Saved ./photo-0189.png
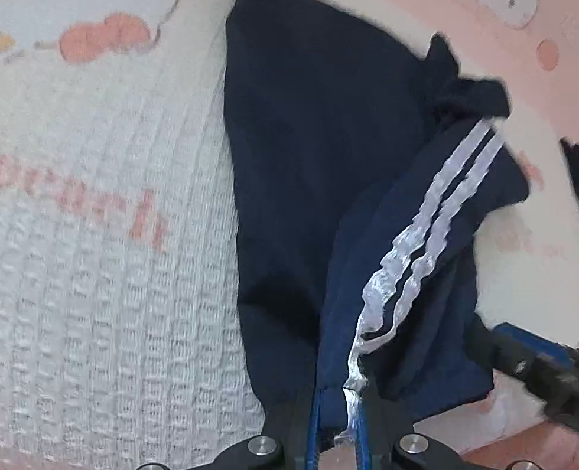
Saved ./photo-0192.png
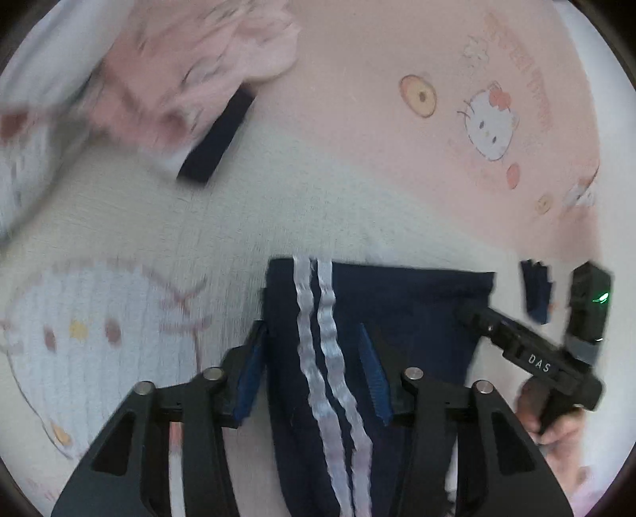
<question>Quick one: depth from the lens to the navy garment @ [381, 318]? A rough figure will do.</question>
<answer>16 cm</answer>
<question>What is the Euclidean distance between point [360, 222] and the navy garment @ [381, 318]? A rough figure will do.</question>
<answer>7 cm</answer>
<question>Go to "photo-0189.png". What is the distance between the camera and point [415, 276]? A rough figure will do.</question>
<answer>14 cm</answer>
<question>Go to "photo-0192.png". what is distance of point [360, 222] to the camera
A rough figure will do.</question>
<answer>18 cm</answer>
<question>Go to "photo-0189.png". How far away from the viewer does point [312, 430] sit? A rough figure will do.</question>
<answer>7 cm</answer>
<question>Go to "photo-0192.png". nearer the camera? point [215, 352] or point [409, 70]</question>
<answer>Point [215, 352]</answer>
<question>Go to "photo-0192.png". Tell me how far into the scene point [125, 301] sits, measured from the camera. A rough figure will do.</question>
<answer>10 cm</answer>
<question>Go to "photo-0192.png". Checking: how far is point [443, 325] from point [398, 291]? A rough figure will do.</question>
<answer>6 cm</answer>
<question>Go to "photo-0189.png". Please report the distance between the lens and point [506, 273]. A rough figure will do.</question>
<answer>24 cm</answer>
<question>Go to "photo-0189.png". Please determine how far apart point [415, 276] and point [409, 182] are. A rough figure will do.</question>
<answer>6 cm</answer>
